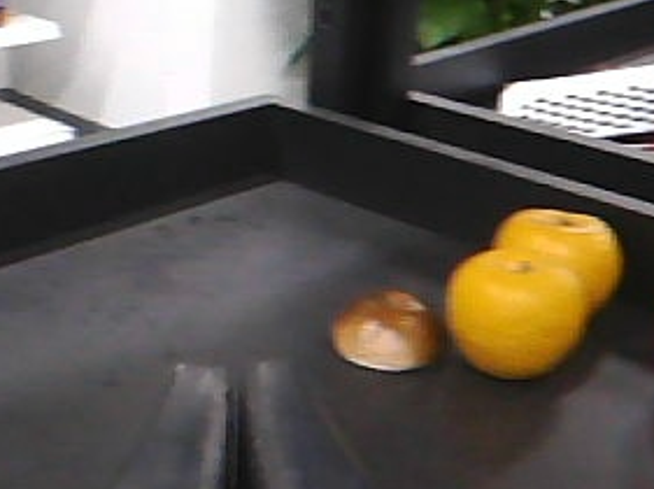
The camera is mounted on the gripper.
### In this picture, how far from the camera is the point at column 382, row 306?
Maybe 76.1 cm.

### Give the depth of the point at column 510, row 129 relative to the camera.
It's roughly 101.3 cm from the lens.

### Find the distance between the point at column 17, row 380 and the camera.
It's 69.3 cm away.

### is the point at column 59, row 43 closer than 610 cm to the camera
yes

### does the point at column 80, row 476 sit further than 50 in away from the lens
no

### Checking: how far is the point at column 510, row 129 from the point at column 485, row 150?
Close to 3.4 cm.

